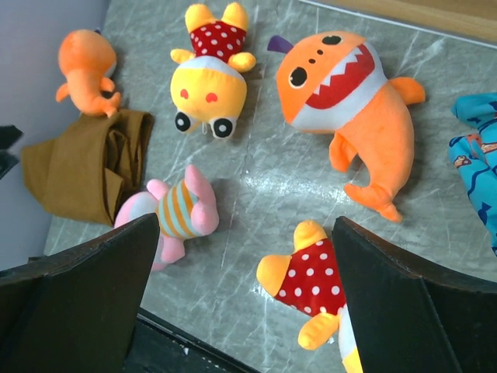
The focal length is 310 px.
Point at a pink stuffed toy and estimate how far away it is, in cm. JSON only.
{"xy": [185, 209], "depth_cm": 42.0}
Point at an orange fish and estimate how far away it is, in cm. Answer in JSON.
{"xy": [335, 91], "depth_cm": 31.1}
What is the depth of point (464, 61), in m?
0.34
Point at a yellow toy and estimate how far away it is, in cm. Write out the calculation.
Location: (207, 83)
Edges: (176, 69), (247, 71)
Apparent size = sqrt((247 - 176)**2 + (71 - 69)**2) = 71 px
Actual size ~ 10.4 cm
Distance from the camera = focal length * actual size / apparent size = 310 * 10.4 / 71 = 45.4 cm
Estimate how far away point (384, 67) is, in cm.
38.0
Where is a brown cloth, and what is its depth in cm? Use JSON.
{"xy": [81, 174], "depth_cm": 56.6}
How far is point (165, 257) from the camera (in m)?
0.42
